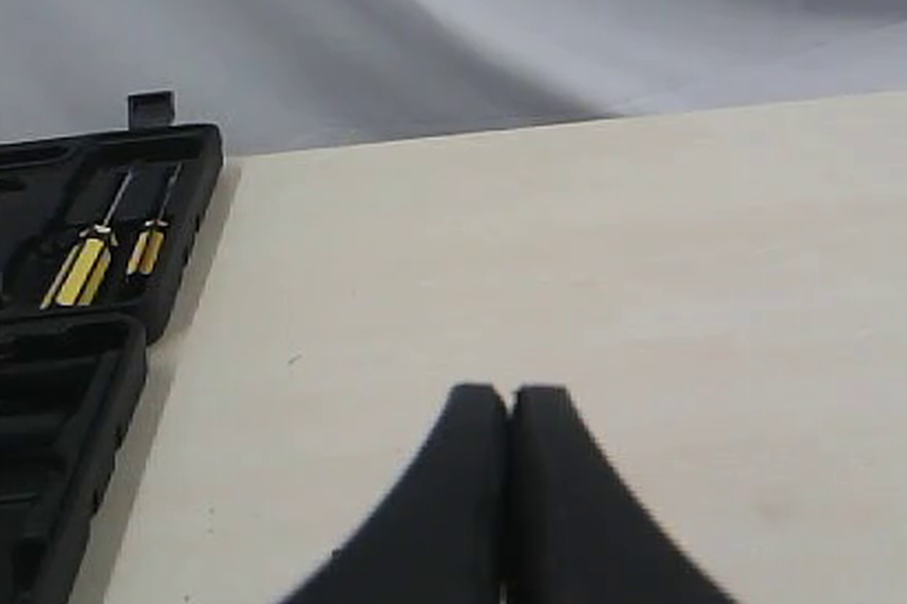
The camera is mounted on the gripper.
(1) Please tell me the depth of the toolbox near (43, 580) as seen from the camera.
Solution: 35.6 centimeters
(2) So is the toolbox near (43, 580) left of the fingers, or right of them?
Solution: Left
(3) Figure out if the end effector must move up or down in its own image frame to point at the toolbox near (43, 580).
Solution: Down
